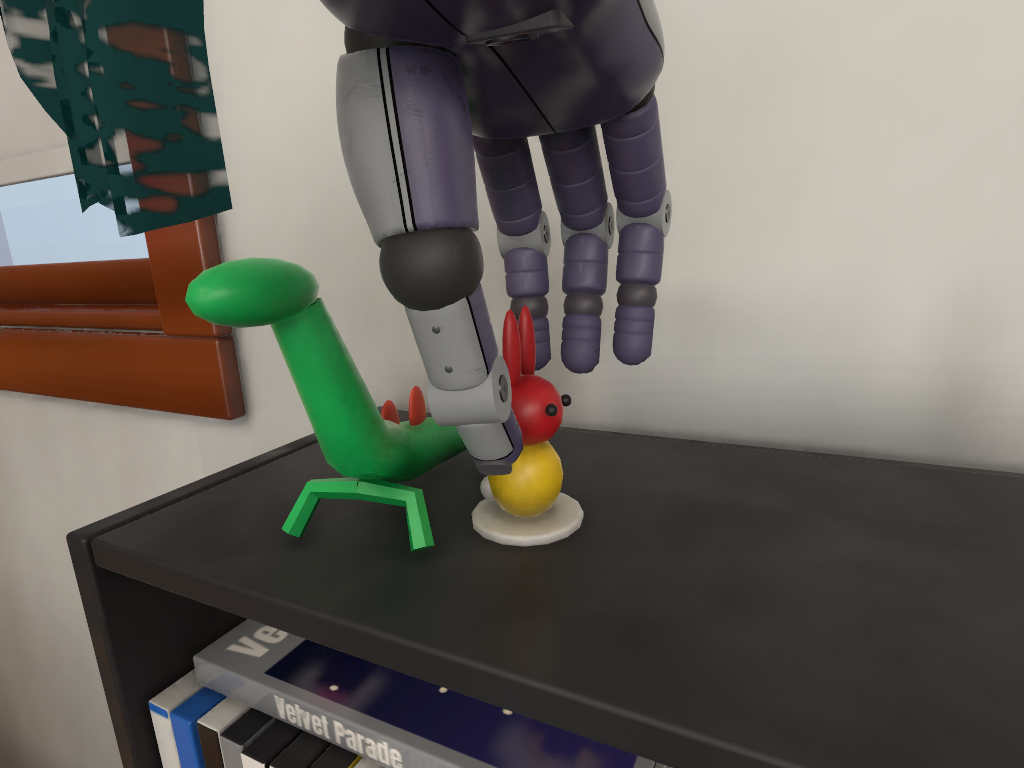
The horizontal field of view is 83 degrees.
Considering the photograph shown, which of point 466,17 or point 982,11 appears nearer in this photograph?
point 466,17

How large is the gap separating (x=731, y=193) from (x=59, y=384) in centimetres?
61.4

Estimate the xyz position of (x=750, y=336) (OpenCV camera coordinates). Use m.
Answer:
(0.117, -0.023, 0.286)

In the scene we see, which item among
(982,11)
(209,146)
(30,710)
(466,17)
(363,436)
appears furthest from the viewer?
(30,710)

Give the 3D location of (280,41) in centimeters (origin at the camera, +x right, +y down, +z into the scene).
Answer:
(-14.8, -21.9, 37.2)

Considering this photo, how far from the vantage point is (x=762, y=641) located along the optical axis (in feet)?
0.484

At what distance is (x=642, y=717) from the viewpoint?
0.127m

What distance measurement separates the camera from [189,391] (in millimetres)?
469

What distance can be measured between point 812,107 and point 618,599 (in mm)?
225

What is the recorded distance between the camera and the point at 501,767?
0.187 meters

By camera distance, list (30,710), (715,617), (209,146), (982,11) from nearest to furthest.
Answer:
(715,617) → (982,11) → (209,146) → (30,710)

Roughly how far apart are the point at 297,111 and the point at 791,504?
1.206ft

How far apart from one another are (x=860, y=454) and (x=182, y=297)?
0.462 meters

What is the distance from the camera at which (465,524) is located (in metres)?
0.218

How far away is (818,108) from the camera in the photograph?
253 millimetres

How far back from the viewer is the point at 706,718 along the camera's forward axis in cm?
12.5

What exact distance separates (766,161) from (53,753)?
115.1cm

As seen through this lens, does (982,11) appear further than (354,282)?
No

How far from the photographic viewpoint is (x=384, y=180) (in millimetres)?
128

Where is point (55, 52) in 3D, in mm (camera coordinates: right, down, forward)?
(-284, -206, 362)

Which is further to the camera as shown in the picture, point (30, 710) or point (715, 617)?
point (30, 710)

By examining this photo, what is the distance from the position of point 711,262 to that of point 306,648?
25.7 cm

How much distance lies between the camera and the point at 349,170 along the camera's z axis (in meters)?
0.136
